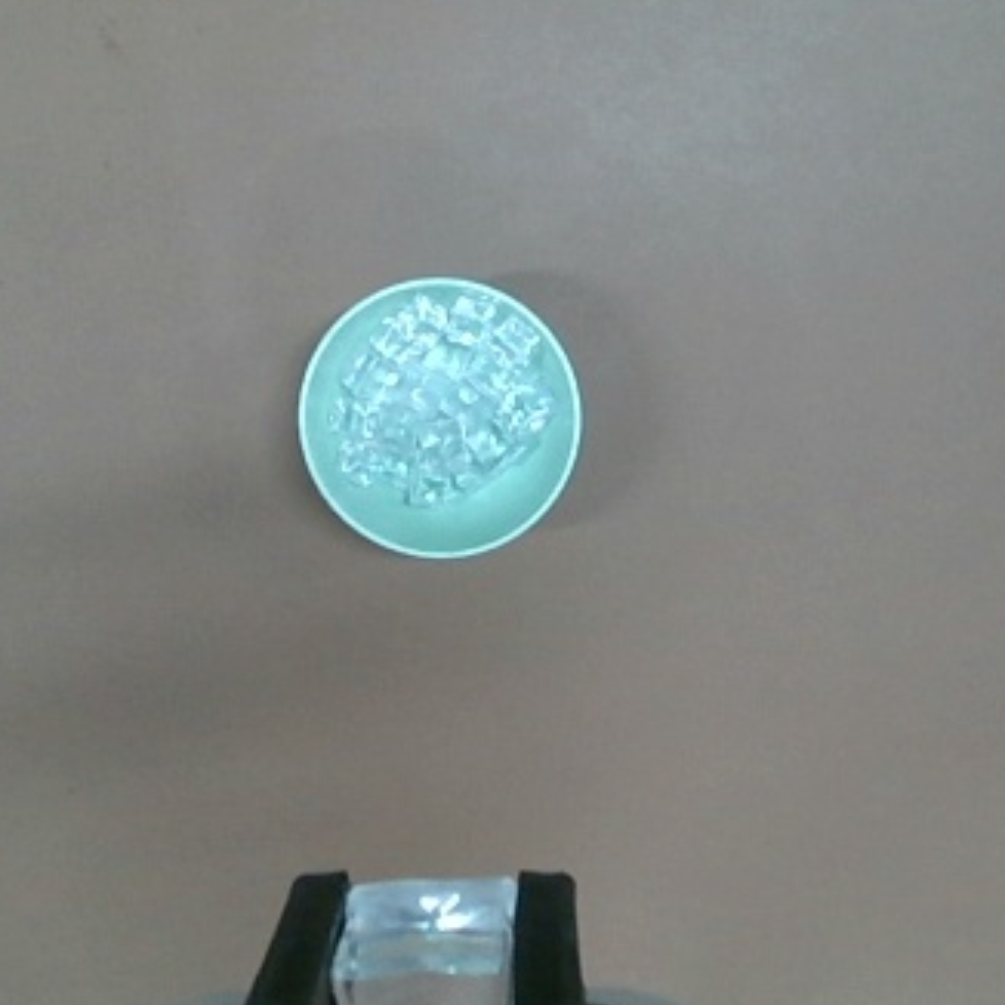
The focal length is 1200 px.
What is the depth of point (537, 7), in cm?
58.1
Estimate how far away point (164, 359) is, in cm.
61.6
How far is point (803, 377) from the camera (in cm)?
61.8
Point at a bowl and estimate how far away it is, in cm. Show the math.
Location: (325, 457)
Endpoints: (340, 519), (541, 318)
Size in pixels = sqrt((541 - 340)**2 + (519 - 318)**2) = 284 px
True size ~ 13.8 cm
Distance from the camera = focal length * true size / size in pixels = 1200 * 13.8 / 284 = 58.3 cm
